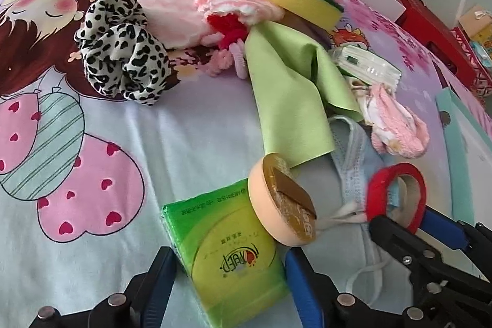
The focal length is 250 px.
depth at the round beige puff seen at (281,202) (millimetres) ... 106
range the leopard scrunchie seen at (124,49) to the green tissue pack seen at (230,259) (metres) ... 0.11
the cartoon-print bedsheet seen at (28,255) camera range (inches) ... 4
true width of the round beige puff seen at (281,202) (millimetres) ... 43
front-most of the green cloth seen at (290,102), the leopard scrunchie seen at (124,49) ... leopard scrunchie
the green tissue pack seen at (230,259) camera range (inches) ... 4
